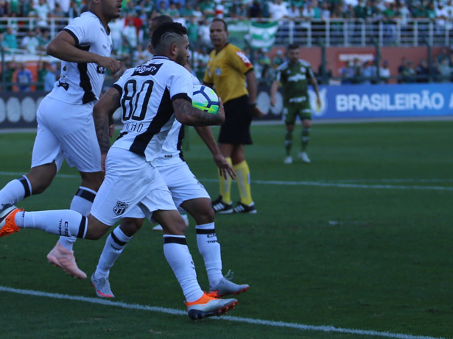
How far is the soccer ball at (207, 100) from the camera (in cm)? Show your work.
Edges: (205, 85), (205, 111)
Real size ≈ 16.8 cm
Size in pixels = 111 - 85 = 26 px
Focal length ≈ 1910 px
Distance from the camera = focal length * real size / size in pixels = 1910 * 16.8 / 26 = 1234.2 cm
